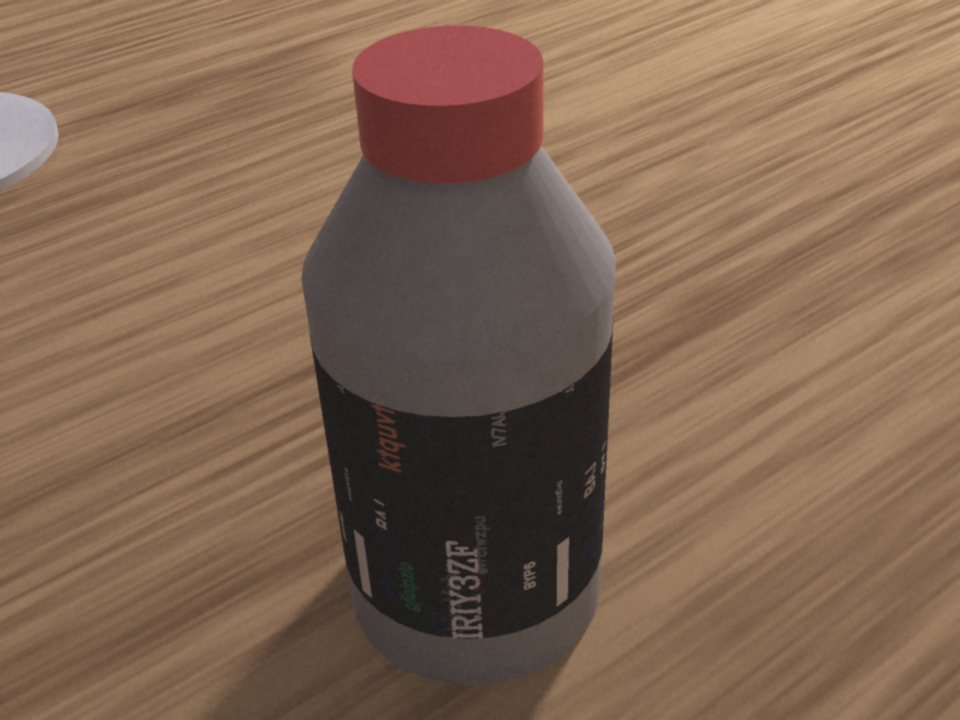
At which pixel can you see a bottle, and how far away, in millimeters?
(463, 363), 182 millimeters

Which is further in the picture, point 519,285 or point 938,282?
point 938,282

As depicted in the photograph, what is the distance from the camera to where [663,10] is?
0.509m

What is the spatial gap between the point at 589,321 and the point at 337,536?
0.104 m

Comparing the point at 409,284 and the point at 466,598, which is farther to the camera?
the point at 466,598

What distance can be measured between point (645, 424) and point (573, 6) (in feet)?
0.931

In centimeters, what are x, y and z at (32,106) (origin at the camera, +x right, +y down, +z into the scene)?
(-17.4, -9.8, 44.4)

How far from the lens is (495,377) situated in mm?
184

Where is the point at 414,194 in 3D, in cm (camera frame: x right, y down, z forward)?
(-1.0, -2.6, 17.9)

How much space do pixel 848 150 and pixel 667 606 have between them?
22.0 cm

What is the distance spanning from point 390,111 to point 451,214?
1.8 cm

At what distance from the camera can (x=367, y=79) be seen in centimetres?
17.6

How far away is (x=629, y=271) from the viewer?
349 mm

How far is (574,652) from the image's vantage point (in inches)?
9.41

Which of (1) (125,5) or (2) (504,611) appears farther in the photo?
(1) (125,5)

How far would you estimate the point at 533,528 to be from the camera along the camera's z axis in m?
0.209

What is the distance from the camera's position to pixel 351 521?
0.220m

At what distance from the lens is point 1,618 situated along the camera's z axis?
0.251 meters
